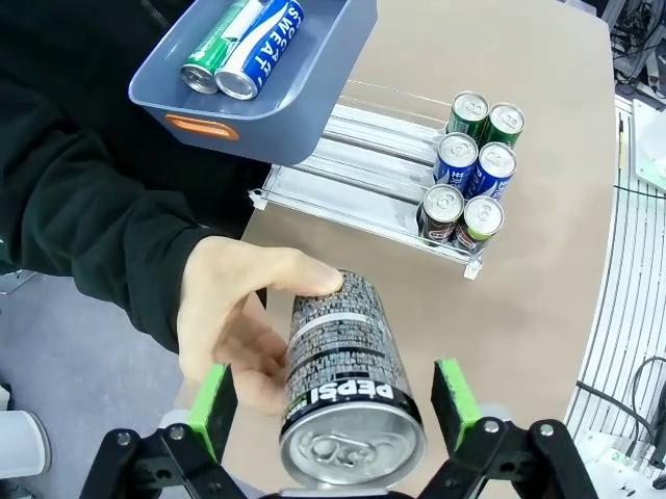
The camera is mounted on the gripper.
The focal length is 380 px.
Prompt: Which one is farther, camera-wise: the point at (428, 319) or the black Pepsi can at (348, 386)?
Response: The point at (428, 319).

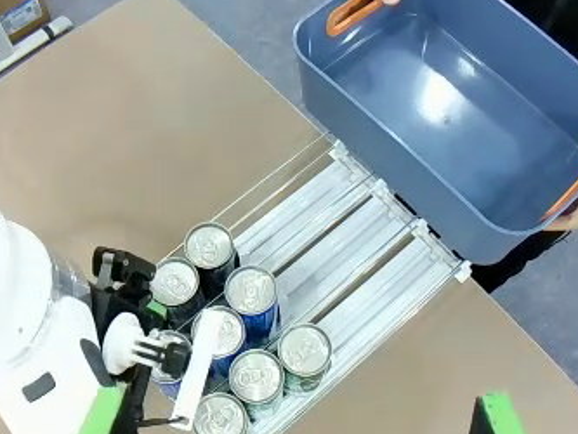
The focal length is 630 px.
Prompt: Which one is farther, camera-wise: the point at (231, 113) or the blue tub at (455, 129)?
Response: The point at (231, 113).

